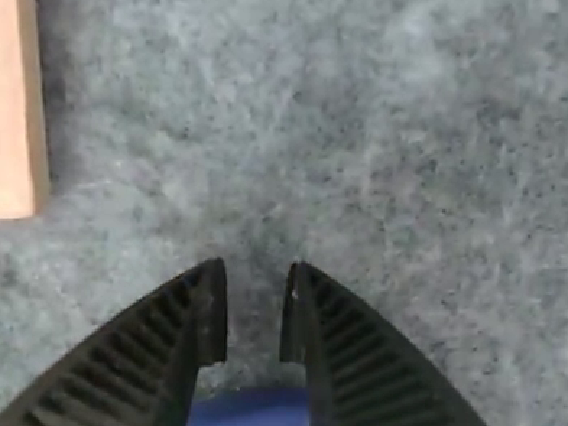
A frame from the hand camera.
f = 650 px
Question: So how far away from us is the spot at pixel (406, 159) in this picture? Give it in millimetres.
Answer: 124 mm

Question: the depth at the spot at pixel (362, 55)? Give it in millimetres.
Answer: 119 mm

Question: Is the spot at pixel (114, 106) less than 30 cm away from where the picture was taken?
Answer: yep

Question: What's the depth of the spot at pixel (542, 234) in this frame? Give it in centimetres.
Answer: 13 cm

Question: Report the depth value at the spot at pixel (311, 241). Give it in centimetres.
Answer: 13 cm

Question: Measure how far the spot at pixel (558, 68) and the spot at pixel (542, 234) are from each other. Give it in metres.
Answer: 0.03 m

